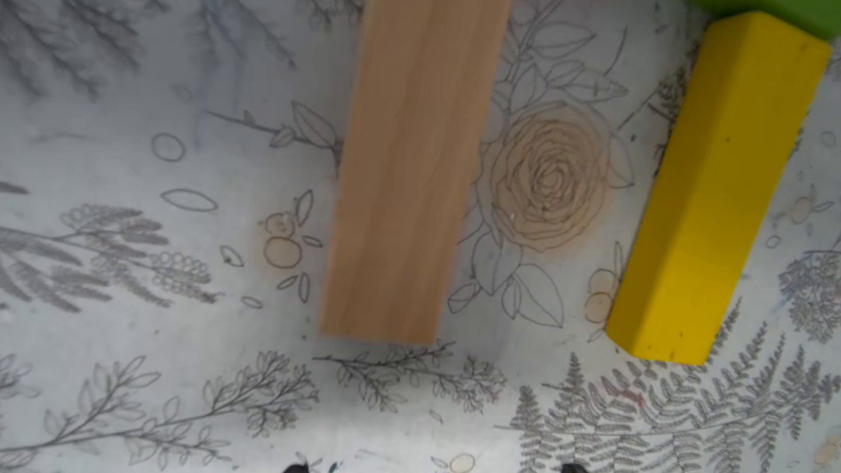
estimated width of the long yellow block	32 millimetres
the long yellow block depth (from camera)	103 millimetres
